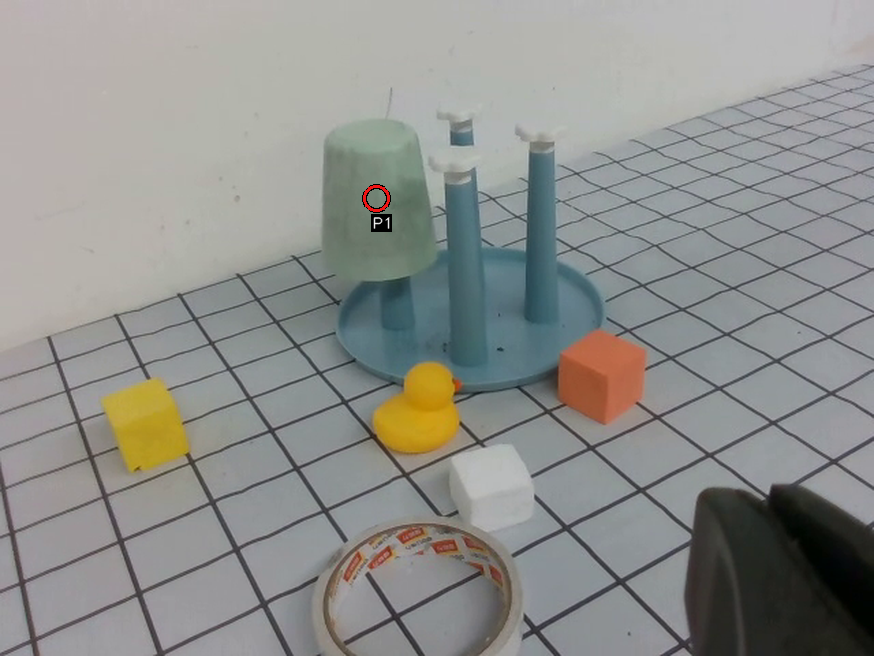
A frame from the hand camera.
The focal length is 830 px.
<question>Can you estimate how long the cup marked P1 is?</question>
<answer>10.5 cm</answer>
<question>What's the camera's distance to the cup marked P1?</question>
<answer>53.0 cm</answer>
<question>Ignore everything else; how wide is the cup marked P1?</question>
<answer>7.1 cm</answer>
